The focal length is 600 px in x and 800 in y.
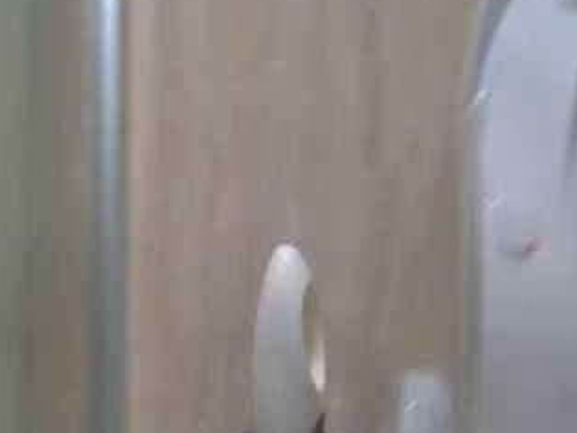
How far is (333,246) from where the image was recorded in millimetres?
847

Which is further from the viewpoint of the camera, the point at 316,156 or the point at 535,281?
the point at 316,156

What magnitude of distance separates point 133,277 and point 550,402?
1.872 feet

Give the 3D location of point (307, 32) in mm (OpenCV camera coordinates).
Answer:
(25, -198, 884)

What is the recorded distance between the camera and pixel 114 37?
2.842ft

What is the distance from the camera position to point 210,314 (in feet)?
2.750

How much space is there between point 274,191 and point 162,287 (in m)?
0.190

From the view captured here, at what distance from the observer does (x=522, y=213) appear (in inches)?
20.63

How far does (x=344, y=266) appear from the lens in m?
0.843

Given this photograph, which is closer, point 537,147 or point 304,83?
point 537,147

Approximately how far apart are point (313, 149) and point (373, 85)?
111 mm

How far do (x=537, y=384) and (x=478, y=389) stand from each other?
0.155 ft

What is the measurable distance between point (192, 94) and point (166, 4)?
0.110 metres

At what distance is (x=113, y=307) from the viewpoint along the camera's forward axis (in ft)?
2.760

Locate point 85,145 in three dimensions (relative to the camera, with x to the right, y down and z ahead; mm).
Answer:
(-283, -72, 822)

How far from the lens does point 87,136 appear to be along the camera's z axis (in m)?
0.826

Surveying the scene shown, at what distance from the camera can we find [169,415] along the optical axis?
0.820 m

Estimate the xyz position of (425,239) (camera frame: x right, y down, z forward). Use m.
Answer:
(0.189, 0.027, 0.846)

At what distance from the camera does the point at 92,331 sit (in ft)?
2.683

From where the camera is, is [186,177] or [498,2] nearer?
[498,2]

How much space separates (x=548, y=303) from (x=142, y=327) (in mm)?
547
